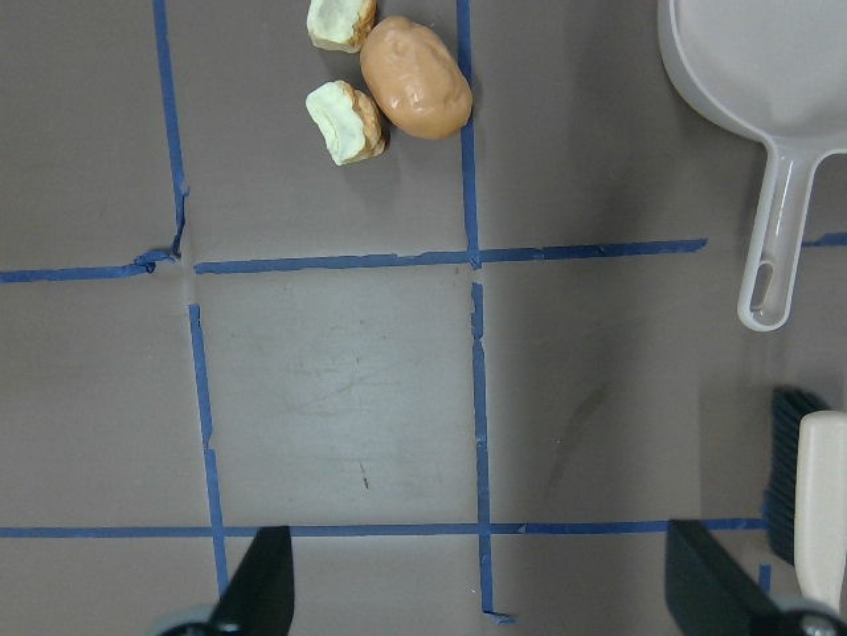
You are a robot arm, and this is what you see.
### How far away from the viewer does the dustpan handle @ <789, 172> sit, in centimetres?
41.3 centimetres

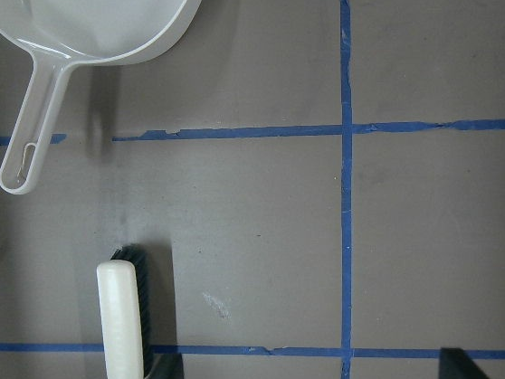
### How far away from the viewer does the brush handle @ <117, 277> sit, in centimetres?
41.7 centimetres

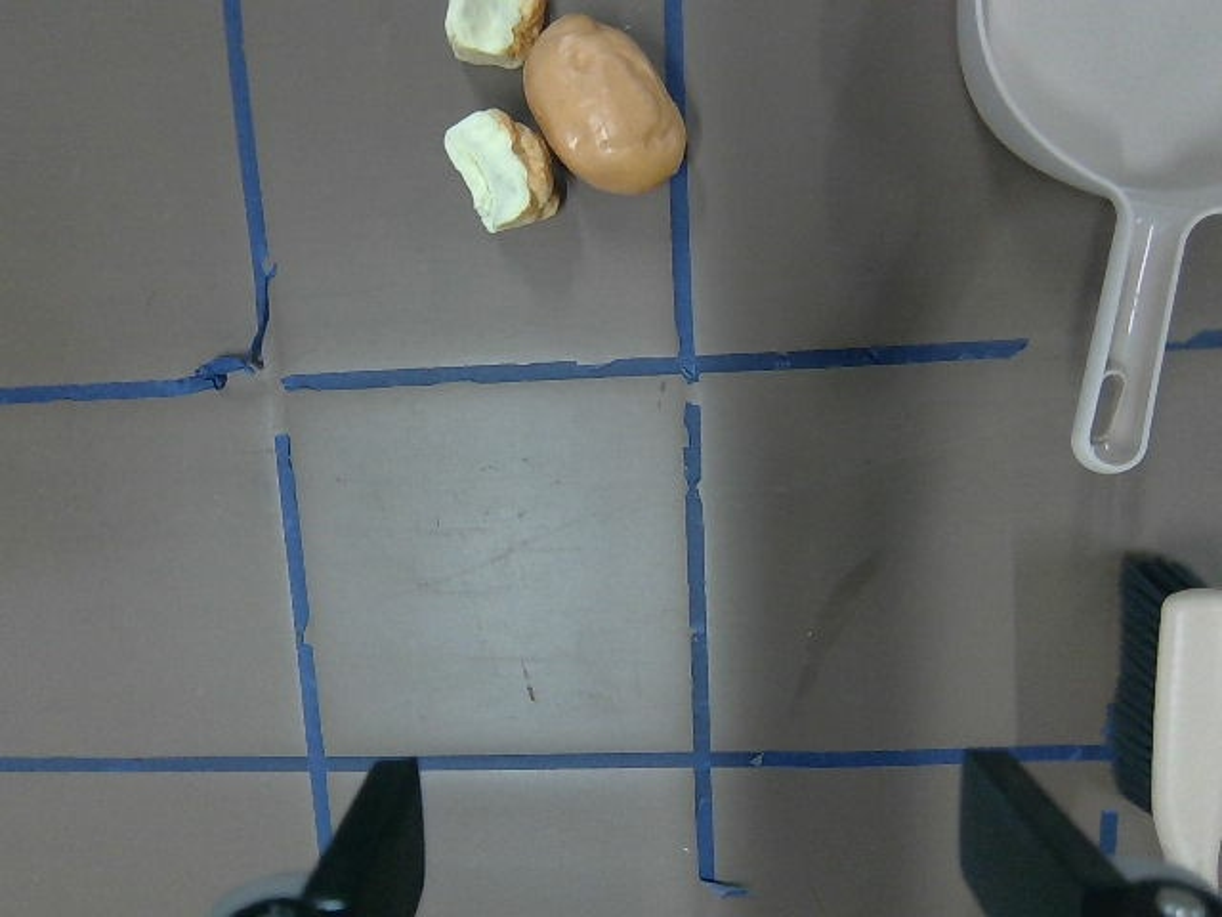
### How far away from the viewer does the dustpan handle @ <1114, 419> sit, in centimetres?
41.1 centimetres

